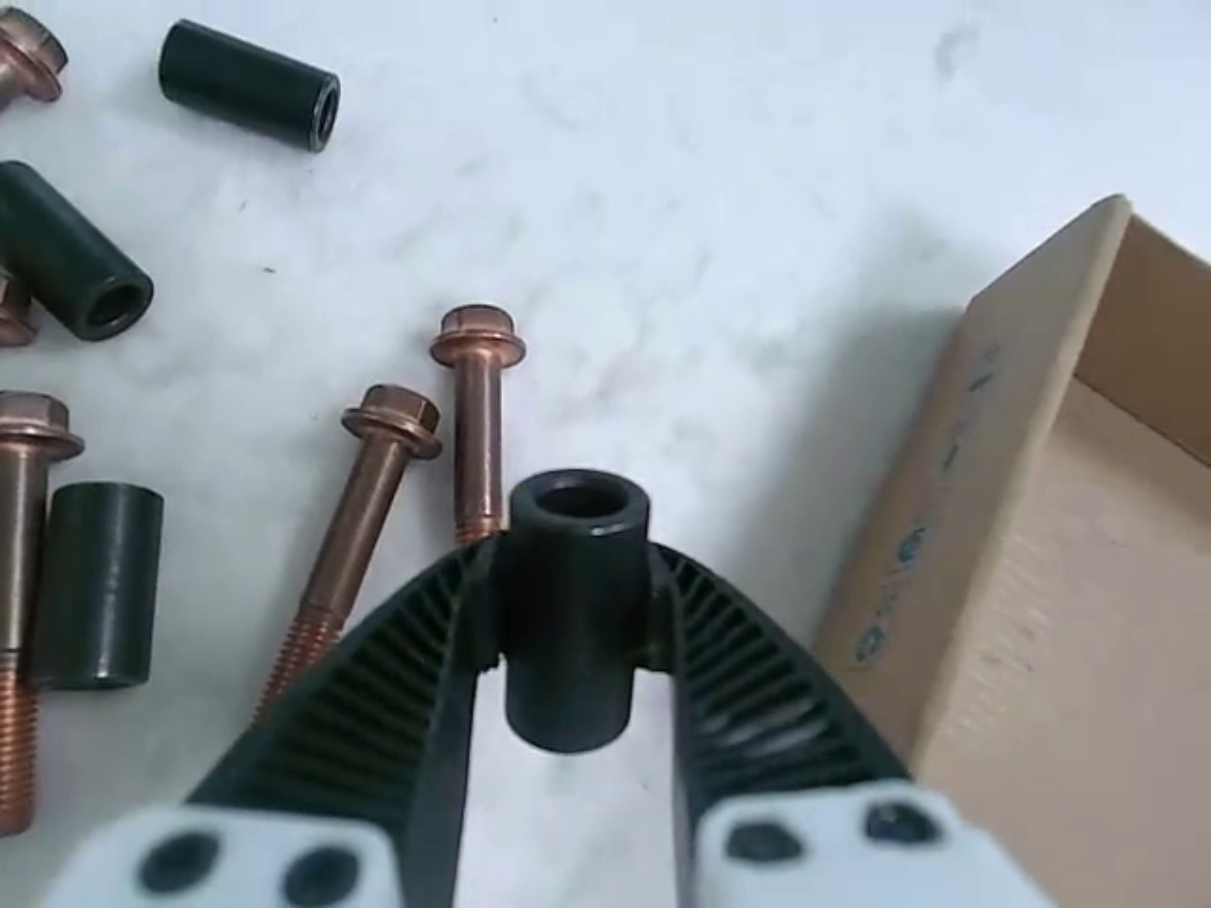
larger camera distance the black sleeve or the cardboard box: The cardboard box
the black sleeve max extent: 1.7 inches
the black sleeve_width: 0.9 inches
